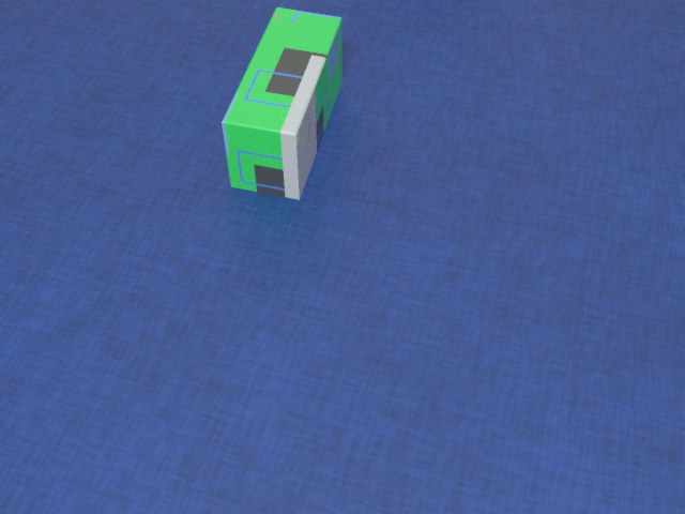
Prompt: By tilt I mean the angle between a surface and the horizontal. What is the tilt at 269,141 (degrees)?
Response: 90

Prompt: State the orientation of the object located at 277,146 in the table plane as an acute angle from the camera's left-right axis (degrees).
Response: 76

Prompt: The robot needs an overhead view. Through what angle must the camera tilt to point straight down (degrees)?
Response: 37

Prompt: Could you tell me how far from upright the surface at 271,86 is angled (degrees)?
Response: 90

